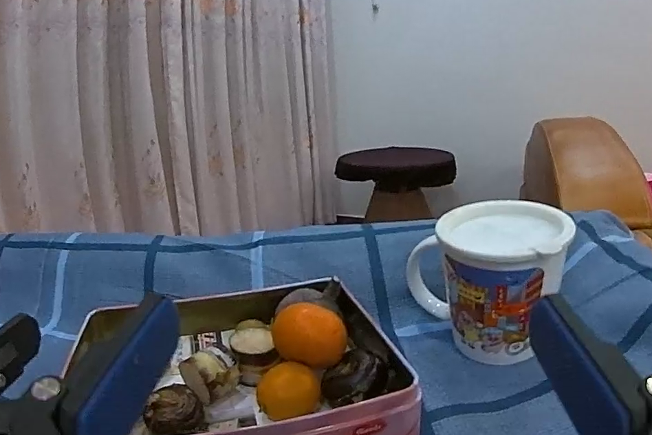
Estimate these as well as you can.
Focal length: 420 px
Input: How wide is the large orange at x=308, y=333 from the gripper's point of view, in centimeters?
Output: Somewhere near 4.7 cm.
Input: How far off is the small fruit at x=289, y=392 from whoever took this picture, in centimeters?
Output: About 21.8 cm.
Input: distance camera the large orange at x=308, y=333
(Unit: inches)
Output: I'd say 9.4 in.
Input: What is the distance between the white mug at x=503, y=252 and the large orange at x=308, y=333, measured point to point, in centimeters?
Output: That's roughly 12.6 cm.
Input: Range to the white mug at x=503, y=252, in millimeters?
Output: 242 mm, roughly.
